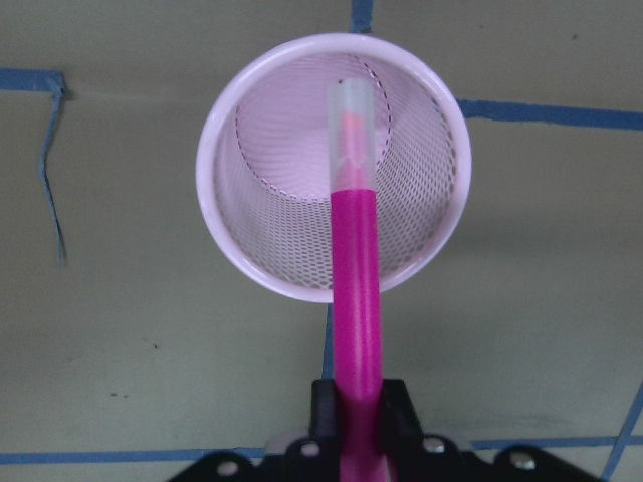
distant one of pixel (x=393, y=264), pixel (x=84, y=364) ... pixel (x=84, y=364)
depth at pixel (x=225, y=92) ... 13.9 centimeters
camera range to pixel (x=190, y=372) ... 29.6 centimeters
Euclidean distance pixel (x=190, y=372) to pixel (x=270, y=299) ... 7.4 centimeters
pixel (x=270, y=299) distance to camera ... 28.0 centimeters
